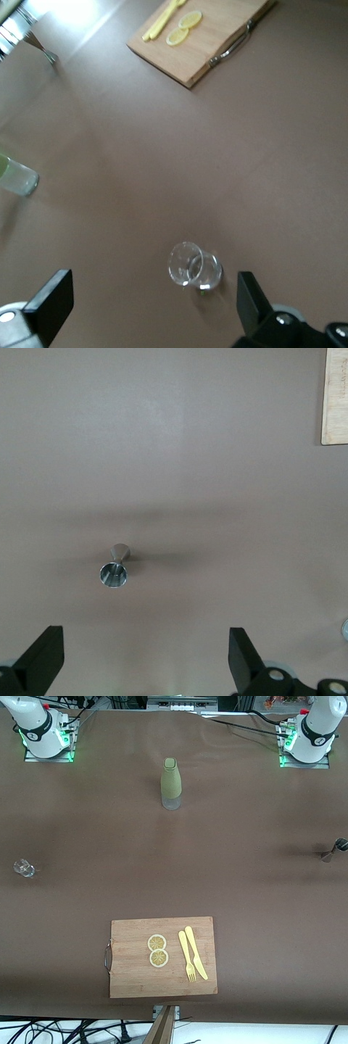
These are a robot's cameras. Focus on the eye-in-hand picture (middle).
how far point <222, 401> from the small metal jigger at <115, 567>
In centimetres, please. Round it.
37 cm
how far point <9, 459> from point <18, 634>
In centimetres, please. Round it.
39 cm
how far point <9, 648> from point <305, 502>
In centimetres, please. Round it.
74 cm
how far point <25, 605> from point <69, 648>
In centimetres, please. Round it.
14 cm
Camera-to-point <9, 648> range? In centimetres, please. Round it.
63 cm
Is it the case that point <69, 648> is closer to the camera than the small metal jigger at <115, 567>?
no
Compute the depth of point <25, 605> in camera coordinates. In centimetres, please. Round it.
60 cm
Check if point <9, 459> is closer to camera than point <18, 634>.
yes
